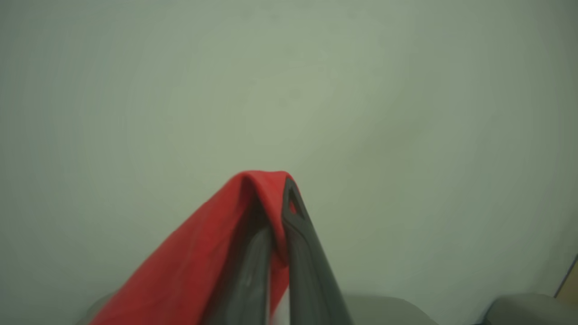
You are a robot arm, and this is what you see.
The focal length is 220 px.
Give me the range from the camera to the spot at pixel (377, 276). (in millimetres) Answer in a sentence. I'd say 715 mm.
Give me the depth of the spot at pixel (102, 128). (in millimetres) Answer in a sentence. I'd estimate 444 mm.
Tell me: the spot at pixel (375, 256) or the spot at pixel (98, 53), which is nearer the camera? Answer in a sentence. The spot at pixel (98, 53) is closer to the camera.
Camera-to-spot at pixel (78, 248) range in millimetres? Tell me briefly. Estimated at 501 mm.
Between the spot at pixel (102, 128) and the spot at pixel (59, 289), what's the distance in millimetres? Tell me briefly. About 425 mm, straight-line.
